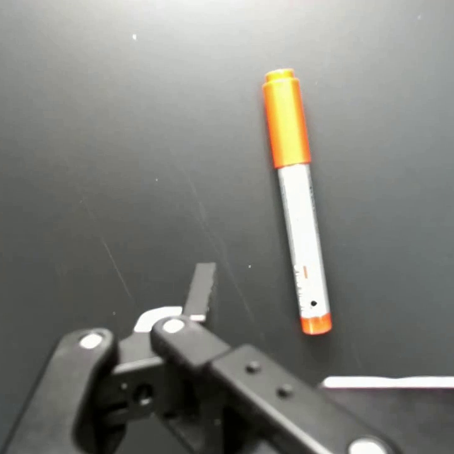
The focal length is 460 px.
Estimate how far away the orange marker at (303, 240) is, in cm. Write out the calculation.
Physical span ≈ 14.0 cm
Edge pixels: (278, 69), (318, 334)
Span in the image = sqrt((318 - 278)^2 + (334 - 69)^2) = 268 px
Distance = focal length * physical span / span in the image = 460 * 14.0 / 268 = 24.0 cm
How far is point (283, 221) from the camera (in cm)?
26.0
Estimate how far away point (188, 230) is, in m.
0.26
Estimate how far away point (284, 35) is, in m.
0.25
